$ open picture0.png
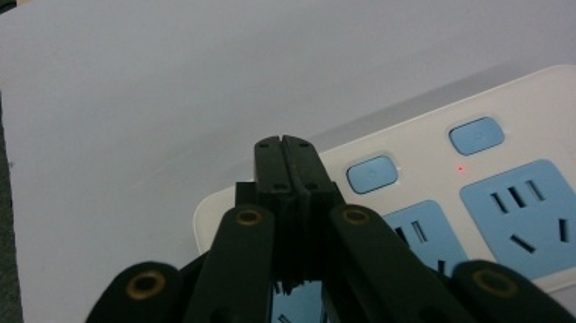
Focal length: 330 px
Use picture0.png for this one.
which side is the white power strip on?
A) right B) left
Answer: A)
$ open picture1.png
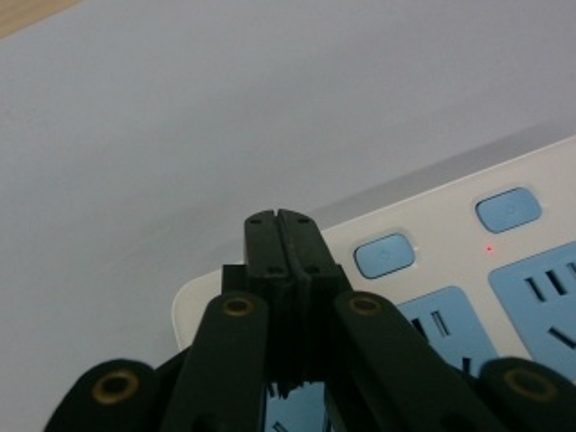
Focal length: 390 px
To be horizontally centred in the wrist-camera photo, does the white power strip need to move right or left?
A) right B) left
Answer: B)
